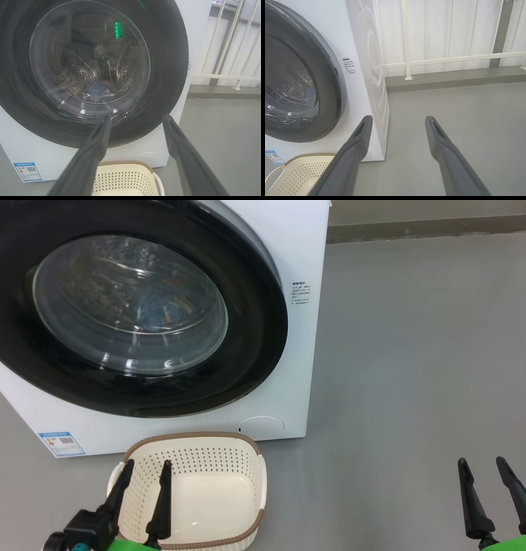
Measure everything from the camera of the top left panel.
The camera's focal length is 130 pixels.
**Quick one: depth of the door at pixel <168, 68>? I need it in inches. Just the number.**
13.1

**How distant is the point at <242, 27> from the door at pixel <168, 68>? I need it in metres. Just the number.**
1.329

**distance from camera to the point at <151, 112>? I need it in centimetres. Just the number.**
38.3

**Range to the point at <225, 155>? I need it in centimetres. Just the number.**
66.3

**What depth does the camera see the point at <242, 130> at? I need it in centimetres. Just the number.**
84.3

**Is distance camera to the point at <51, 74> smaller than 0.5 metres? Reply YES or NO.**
YES.

